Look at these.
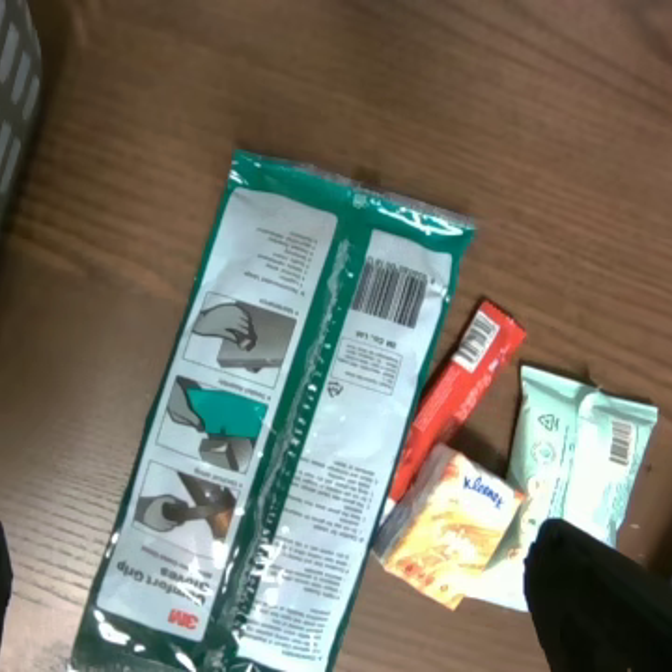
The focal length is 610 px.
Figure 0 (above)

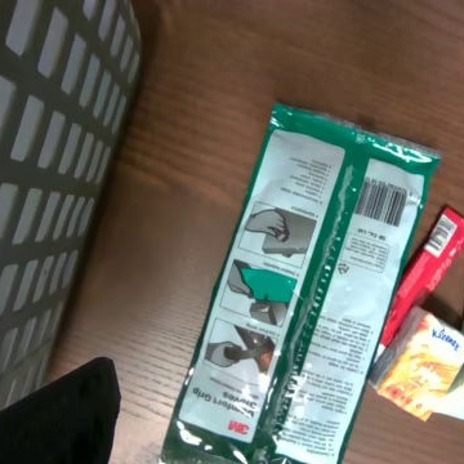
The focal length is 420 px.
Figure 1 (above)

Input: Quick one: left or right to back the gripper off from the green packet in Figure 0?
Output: right
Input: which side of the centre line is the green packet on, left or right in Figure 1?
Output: right
